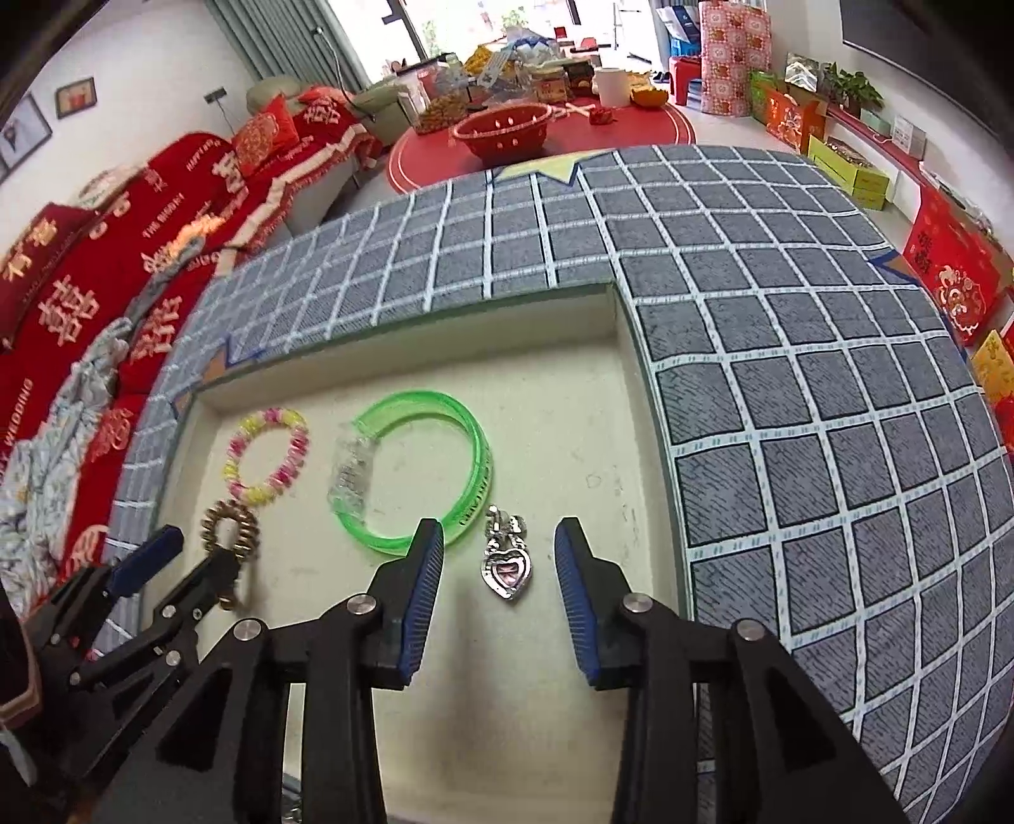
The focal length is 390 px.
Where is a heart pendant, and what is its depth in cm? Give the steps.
Position in the image: (505, 570)
Opposite edges: (481, 573), (530, 573)
Size in the image = 530 − 481 = 49 px
Real size ≈ 1.8 cm
Depth = focal length × real size ÷ size in the image = 390 × 1.8 ÷ 49 = 14.3 cm
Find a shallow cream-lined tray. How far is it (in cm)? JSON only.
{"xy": [498, 731], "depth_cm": 11.4}
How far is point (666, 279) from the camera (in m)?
0.190
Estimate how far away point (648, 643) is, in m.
0.064
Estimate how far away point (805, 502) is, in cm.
12.0
